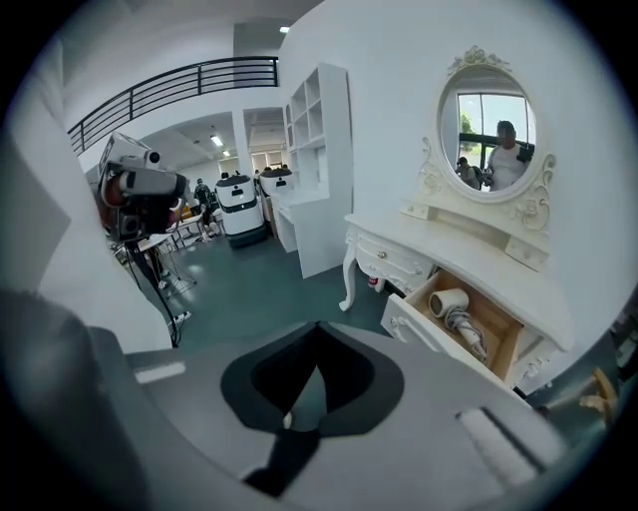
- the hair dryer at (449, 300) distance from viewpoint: 33.1 centimetres
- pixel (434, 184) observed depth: 64.7 centimetres
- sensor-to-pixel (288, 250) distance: 204.1 centimetres
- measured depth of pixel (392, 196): 95.0 centimetres
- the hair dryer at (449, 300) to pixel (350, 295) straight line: 75.7 centimetres
